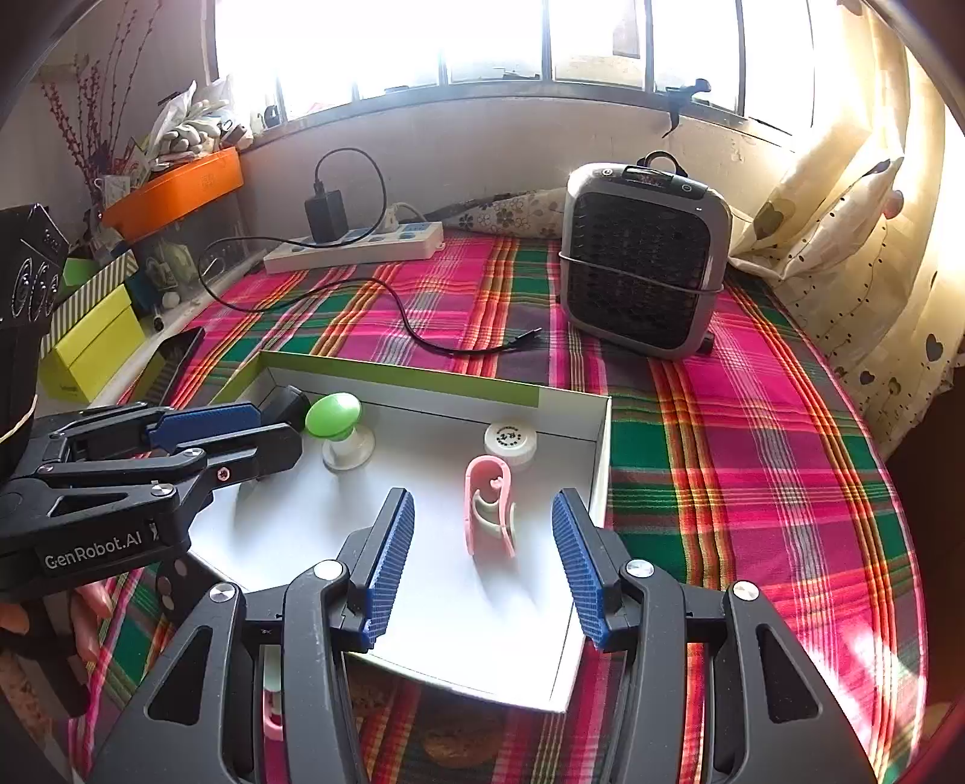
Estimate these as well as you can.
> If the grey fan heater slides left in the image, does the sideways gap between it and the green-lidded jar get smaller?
Yes.
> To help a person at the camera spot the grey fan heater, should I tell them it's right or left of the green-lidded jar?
Right.
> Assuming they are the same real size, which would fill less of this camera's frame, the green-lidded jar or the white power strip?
The white power strip.
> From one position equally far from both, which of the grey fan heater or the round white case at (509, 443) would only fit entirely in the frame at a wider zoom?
The grey fan heater.
